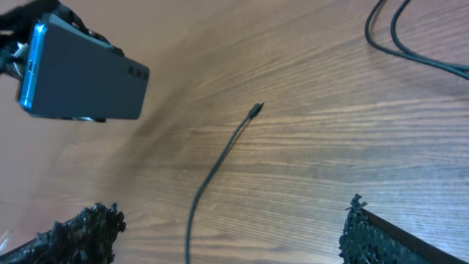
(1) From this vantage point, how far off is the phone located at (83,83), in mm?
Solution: 232 millimetres from the camera.
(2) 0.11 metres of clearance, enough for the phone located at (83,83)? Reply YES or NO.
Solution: YES
